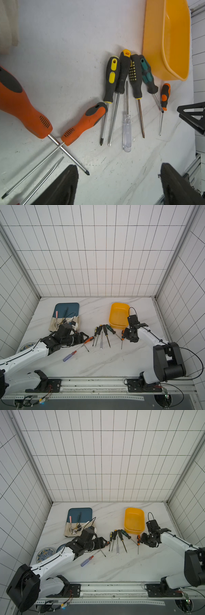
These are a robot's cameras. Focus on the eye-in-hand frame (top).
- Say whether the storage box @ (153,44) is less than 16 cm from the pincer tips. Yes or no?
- no
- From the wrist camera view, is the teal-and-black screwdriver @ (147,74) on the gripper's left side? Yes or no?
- no
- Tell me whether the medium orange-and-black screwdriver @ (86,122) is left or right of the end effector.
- Pretty sure it's left.
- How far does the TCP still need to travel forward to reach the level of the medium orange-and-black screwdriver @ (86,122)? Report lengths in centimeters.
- 8.2 cm forward.
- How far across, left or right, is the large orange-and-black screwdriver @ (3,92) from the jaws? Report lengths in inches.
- 4.2 in to the left, roughly.
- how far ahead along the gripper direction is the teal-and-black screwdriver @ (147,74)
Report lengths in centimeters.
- Around 21.5 cm to go.
